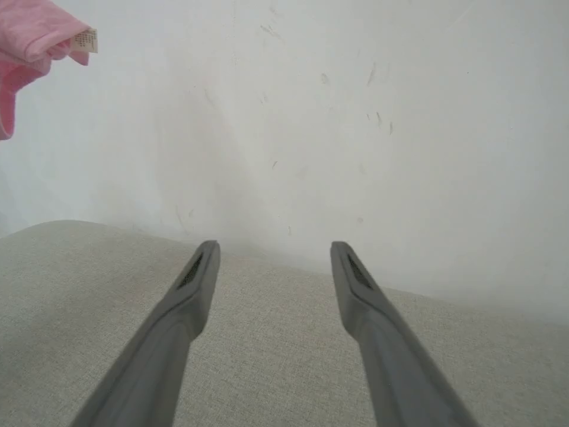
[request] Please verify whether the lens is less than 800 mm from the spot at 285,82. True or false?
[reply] True
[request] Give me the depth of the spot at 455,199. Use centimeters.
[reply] Its depth is about 42.3 cm.
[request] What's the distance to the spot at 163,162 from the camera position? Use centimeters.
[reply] 59.1 cm or so.
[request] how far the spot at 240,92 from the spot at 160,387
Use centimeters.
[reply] Just about 46.7 cm.
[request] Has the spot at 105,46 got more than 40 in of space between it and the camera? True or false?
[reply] False
